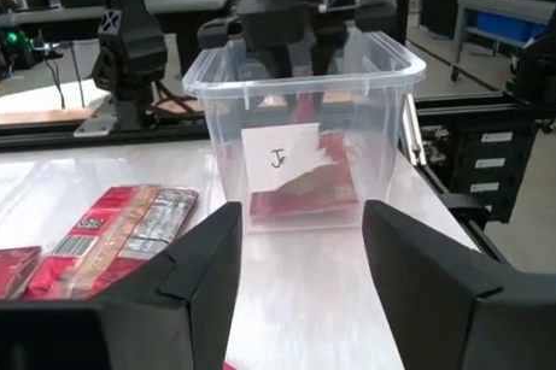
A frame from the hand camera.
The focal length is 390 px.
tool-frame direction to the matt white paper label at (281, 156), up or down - down
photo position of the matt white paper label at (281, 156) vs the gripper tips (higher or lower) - higher
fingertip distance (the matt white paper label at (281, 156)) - 20 cm
